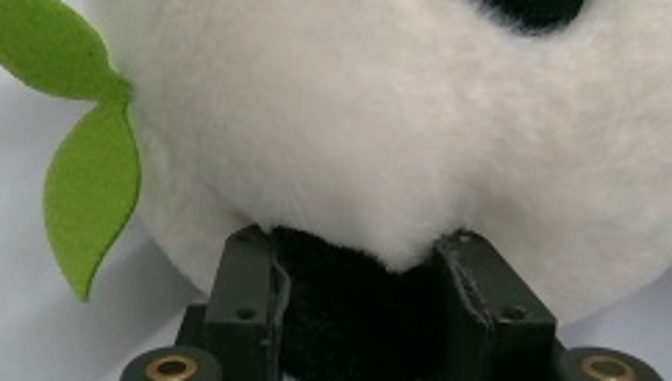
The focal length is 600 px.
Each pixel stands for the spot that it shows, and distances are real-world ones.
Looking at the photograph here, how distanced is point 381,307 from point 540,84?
0.153 feet

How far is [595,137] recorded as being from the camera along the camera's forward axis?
0.109 meters

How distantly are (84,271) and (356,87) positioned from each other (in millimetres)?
69

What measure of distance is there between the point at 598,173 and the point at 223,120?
0.068 metres

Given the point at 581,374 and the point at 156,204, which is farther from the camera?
the point at 156,204

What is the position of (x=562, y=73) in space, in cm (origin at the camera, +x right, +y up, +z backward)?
(3.8, 2.0, -10.6)

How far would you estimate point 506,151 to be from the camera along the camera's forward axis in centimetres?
11.0

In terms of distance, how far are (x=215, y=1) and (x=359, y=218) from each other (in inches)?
1.76

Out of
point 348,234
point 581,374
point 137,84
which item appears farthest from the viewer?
point 137,84

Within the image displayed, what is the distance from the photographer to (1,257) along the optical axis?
13.0cm

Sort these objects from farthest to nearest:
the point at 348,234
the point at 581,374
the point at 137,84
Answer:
1. the point at 137,84
2. the point at 348,234
3. the point at 581,374

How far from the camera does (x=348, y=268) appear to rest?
9.7 cm

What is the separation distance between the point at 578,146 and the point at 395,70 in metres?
0.035

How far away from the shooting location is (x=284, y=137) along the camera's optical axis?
10.7 cm

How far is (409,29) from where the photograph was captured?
103mm

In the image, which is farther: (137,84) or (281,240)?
(137,84)

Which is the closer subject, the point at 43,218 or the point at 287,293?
the point at 287,293

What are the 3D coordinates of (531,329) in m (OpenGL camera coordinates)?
(0.024, -0.017, -0.073)

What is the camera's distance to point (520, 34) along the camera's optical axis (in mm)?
105

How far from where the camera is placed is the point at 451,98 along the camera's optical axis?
10.5cm

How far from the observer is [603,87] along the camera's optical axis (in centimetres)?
10.8

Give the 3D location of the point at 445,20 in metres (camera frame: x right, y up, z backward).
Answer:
(0.018, 0.028, -0.103)

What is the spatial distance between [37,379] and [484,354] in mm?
93
